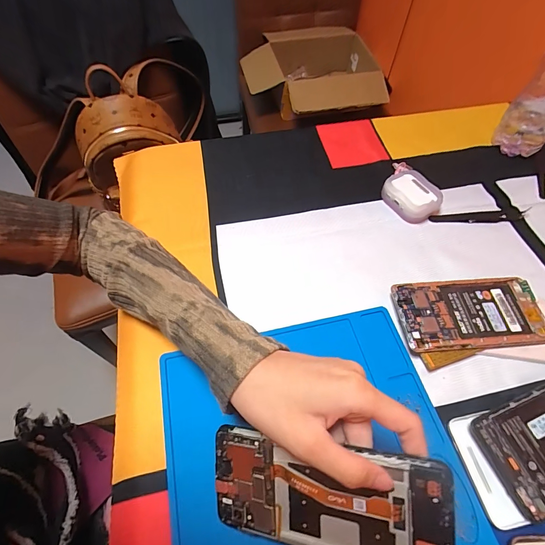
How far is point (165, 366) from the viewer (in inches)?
12.11

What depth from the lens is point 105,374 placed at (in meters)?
1.314

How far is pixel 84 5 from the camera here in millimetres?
652

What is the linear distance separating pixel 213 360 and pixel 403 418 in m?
0.120

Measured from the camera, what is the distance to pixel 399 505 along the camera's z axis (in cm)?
20.0

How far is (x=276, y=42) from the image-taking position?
1.022 meters

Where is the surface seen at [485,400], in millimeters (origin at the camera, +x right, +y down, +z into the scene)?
(189, 114, 301)

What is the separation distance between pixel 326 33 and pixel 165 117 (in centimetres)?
73.3

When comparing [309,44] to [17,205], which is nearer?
[17,205]

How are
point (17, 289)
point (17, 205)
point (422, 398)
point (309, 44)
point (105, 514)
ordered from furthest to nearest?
point (17, 289) → point (309, 44) → point (105, 514) → point (422, 398) → point (17, 205)

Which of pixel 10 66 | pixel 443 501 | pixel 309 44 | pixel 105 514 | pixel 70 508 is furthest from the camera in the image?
pixel 309 44

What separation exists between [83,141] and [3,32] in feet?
0.777

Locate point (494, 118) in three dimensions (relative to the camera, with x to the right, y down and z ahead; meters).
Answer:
(0.342, -0.239, 0.524)

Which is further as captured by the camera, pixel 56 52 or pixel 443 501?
pixel 56 52

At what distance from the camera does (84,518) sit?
390 mm

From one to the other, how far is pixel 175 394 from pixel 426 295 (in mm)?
258

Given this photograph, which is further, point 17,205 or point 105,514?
point 105,514

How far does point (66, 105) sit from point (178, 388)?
0.663 metres

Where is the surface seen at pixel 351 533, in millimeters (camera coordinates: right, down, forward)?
(50, 164, 211)

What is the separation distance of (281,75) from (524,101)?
851mm

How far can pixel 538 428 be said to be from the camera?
27.7 cm

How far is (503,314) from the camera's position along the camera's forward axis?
333mm

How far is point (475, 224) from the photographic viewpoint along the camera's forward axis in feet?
1.349
